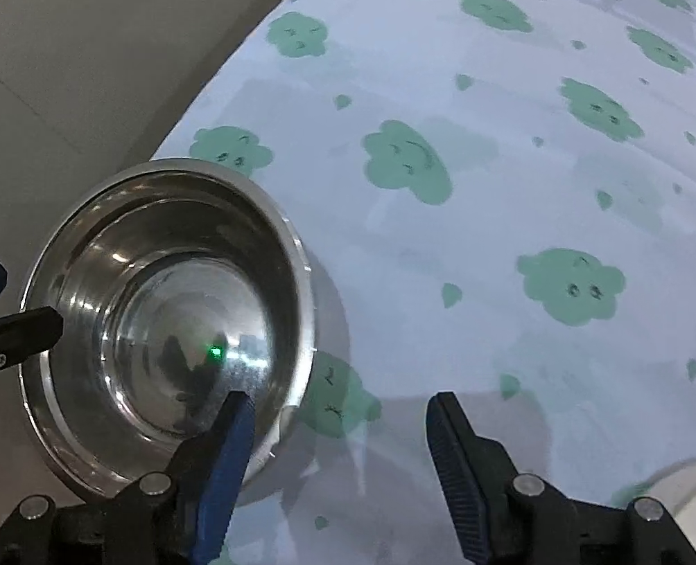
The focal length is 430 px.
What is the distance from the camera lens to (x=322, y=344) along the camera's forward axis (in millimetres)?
228

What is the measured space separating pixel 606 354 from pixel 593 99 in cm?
18.1

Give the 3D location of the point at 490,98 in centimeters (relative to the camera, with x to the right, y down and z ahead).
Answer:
(9.7, -12.5, 25.9)

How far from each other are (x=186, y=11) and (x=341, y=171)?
0.48 metres

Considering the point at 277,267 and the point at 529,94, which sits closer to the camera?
the point at 277,267

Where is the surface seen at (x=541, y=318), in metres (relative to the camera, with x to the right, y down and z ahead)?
(0.106, 0.020, 0.216)

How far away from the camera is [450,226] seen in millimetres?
238

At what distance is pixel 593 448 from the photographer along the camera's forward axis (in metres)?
0.19

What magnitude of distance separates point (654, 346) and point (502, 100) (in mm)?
186

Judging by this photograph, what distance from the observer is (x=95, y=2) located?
1.192ft

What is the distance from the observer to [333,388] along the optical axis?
22.0cm

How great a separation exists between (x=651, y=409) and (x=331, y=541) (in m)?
0.19

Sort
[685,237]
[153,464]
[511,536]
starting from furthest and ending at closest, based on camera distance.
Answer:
[685,237], [153,464], [511,536]

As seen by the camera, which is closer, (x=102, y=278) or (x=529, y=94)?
(x=102, y=278)

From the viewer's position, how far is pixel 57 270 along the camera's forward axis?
0.21 m

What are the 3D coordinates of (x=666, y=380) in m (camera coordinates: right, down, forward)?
(0.188, 0.056, 0.193)

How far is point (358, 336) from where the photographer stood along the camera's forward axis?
0.23 m

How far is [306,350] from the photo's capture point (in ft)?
0.55

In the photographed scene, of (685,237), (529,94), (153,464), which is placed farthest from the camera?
(529,94)

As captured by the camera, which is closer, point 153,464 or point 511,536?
point 511,536

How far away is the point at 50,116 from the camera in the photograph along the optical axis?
391 millimetres

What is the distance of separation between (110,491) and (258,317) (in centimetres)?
12.3

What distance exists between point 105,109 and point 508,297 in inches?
20.99
